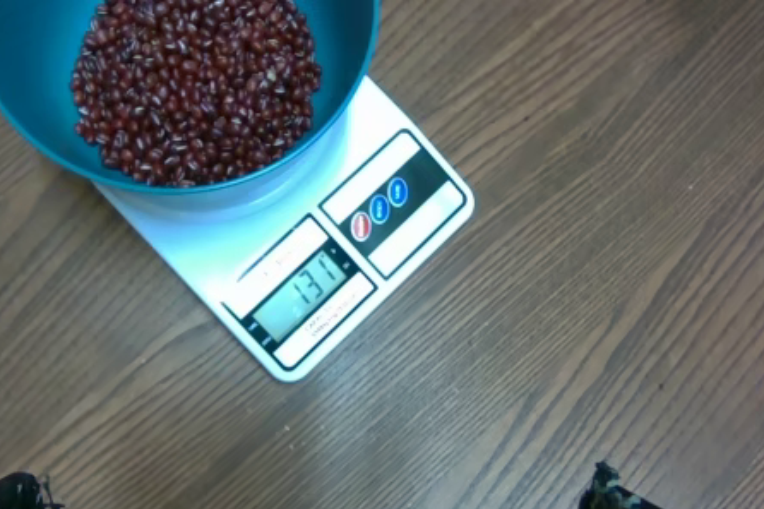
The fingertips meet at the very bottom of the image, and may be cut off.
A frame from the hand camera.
- Distance between end-effector fingertips and the white scale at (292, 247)? A rough figure will do.
- 21 centimetres
- Compute the x-y correction (gripper frame, no approach) needed to point the gripper at the blue bowl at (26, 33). A rough figure will do.
- 13 centimetres to the left, 7 centimetres up
- How far does the hand need to go straight ahead to be even with the blue bowl? A rough figure will do.
- 21 centimetres
